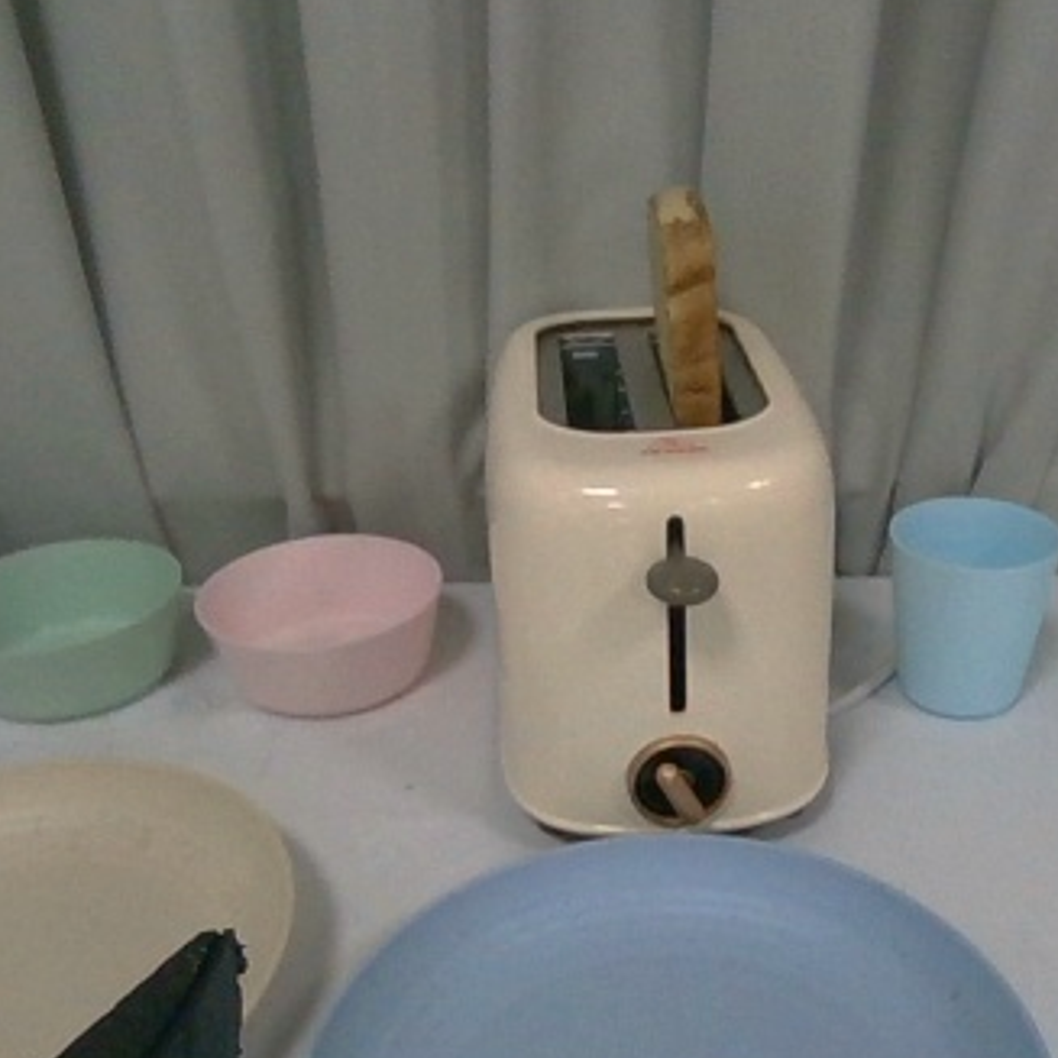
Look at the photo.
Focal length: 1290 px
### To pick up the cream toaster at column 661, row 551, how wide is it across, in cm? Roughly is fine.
Roughly 13 cm.

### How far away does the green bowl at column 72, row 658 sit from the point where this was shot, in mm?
Roughly 588 mm.

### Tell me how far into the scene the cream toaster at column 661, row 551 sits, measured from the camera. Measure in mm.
Roughly 446 mm.

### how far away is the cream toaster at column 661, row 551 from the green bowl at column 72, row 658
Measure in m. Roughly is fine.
Roughly 0.30 m.

